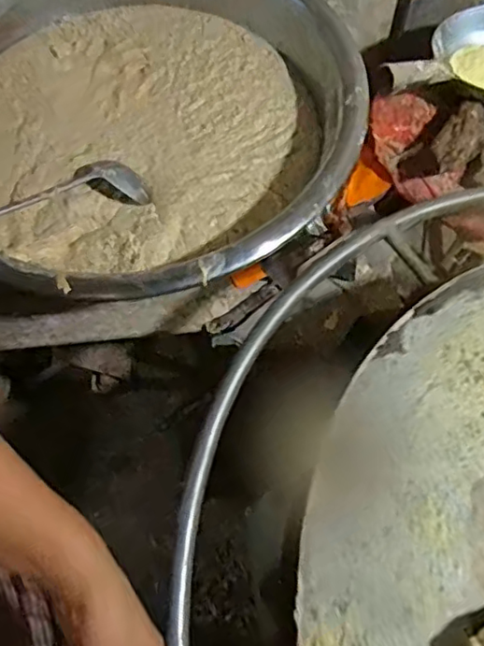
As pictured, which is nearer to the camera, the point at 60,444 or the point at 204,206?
the point at 204,206

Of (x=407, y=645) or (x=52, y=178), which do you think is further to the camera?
(x=52, y=178)

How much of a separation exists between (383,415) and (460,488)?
7.7 centimetres

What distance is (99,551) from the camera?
445 millimetres

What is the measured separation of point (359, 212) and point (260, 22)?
0.363 m

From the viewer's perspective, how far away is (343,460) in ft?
1.708

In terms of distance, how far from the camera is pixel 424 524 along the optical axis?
1.654 feet

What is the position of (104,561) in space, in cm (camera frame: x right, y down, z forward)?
(-9.6, 15.9, 44.2)

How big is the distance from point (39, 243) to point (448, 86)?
58.7 centimetres

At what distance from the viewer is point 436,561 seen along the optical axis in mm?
495

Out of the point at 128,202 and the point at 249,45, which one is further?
the point at 249,45

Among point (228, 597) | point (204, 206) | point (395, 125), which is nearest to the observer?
point (204, 206)

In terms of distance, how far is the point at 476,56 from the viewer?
854 millimetres

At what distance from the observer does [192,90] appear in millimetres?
821

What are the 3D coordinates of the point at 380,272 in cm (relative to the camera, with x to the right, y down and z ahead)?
(18.4, -7.2, 81.0)

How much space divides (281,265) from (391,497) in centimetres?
40.1

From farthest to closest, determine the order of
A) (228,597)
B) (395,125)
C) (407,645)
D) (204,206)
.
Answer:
1. (228,597)
2. (395,125)
3. (204,206)
4. (407,645)

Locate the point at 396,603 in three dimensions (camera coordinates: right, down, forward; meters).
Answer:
(0.110, 0.196, 0.483)

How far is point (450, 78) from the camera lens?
2.556ft

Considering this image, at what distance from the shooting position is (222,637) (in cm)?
126.0

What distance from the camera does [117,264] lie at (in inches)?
28.05

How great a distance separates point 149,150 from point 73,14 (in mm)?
317

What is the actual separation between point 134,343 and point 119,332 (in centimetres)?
23.3
